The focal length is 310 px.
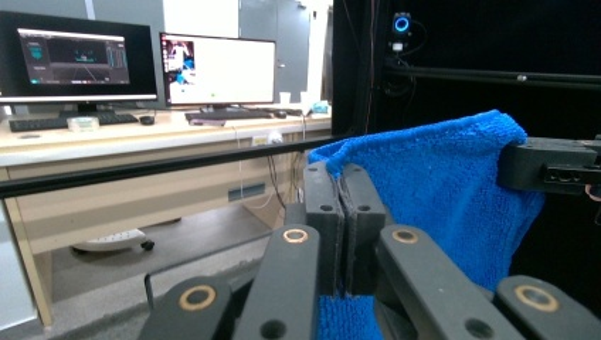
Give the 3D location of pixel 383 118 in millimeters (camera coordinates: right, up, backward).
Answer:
(407, 257, -1520)

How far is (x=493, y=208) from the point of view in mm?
174

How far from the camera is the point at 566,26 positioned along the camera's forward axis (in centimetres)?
92.3

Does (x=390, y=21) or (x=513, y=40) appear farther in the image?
(x=390, y=21)

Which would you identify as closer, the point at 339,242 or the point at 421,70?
the point at 339,242

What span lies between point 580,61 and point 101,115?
6.006ft

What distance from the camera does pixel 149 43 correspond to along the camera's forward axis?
1483 mm

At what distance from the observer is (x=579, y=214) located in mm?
976

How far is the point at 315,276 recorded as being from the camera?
58mm

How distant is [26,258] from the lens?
1113 mm

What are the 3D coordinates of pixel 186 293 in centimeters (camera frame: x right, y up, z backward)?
(-2.1, -2.3, -5.7)

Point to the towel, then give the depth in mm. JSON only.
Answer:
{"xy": [445, 191], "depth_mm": 165}

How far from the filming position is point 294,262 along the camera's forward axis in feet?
0.20

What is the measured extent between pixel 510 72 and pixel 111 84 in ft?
5.44

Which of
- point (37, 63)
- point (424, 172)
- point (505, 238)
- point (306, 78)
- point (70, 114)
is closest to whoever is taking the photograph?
point (424, 172)

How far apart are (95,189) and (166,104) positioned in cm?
57.9

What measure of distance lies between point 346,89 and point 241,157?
1.999ft

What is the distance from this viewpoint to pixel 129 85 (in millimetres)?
1486
